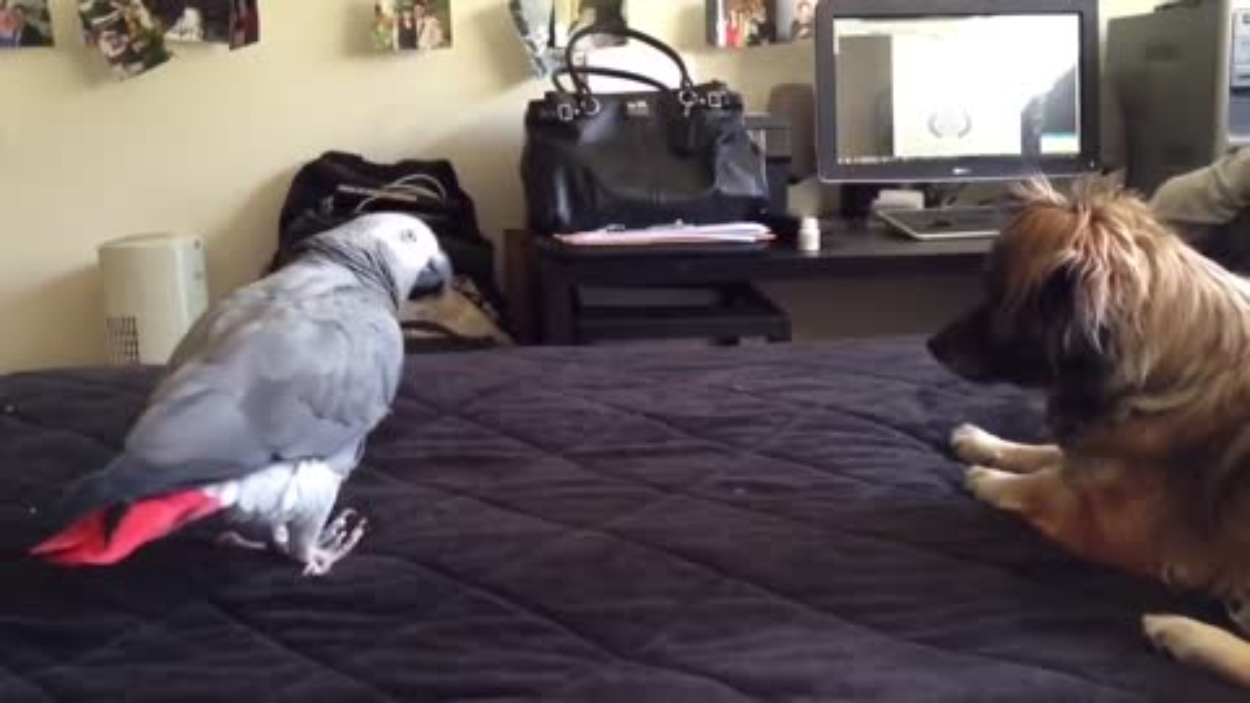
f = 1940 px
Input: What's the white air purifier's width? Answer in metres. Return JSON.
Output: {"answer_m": 0.20}
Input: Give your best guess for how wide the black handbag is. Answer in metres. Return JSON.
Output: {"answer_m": 0.35}
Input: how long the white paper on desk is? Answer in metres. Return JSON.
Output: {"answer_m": 0.30}
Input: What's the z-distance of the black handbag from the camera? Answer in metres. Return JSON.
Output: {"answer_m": 2.82}
